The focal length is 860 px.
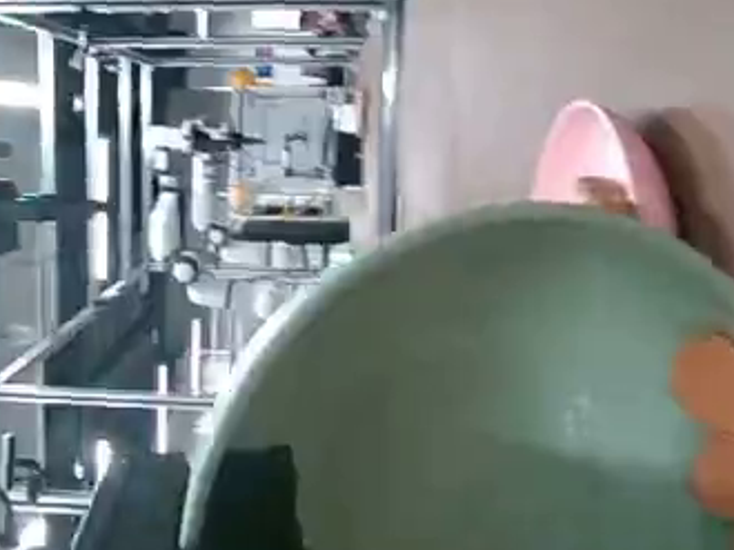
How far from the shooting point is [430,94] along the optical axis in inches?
51.28

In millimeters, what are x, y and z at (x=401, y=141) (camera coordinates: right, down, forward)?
(67, -277, 1789)

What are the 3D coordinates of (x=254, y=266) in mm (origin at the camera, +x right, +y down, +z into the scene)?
(-486, -40, 3666)

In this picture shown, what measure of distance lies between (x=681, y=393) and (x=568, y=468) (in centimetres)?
2.8

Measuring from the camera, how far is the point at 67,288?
435.2 cm

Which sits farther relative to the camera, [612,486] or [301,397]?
[612,486]

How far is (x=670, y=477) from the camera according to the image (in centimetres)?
17.6

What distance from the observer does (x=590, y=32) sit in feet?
1.703

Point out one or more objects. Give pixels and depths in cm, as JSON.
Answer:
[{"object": "bowl", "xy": [517, 439], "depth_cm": 18.3}]

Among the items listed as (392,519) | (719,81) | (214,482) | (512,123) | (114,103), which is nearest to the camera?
(214,482)

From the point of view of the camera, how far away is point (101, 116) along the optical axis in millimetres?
4631

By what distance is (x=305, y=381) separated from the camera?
15.9cm

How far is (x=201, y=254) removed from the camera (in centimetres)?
352.6

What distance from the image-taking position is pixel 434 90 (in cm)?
124.1

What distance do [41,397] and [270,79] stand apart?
9.997 ft

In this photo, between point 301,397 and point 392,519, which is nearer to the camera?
point 301,397

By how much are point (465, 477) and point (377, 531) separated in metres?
0.021

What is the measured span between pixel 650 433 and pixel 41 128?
437.1 centimetres
